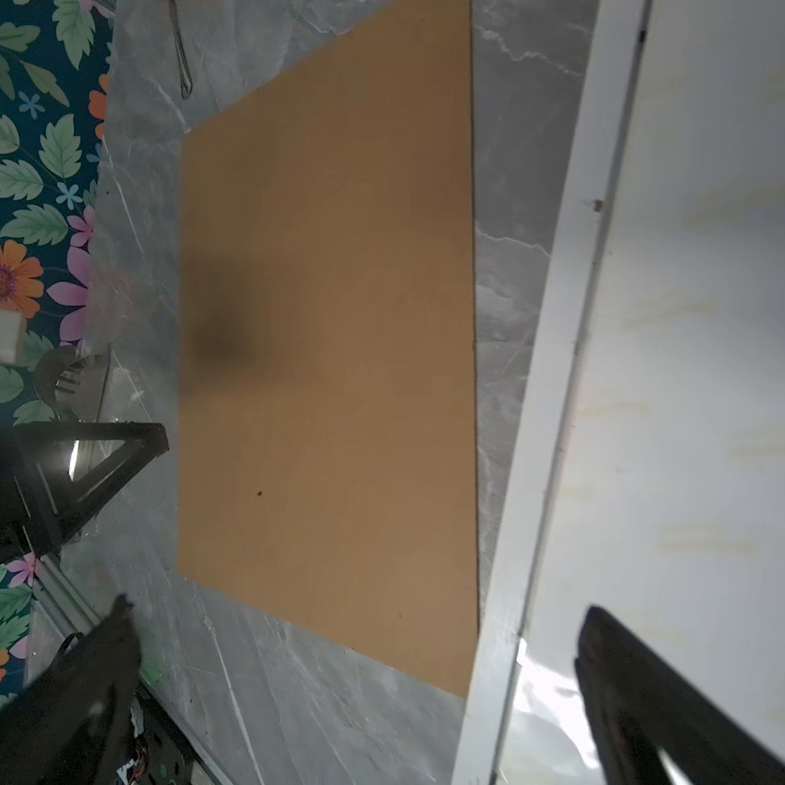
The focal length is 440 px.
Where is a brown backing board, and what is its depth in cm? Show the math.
Pixel: (328, 222)
Endpoints: (322, 50), (328, 638)
Span in pixels = sqrt((328 - 322)^2 + (638 - 50)^2) = 588 px
Actual span: about 40.4 cm
Distance = focal length * actual span / span in pixels = 440 * 40.4 / 588 = 30.2 cm
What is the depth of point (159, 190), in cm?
47.4
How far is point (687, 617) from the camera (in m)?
0.184
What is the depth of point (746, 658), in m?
0.174
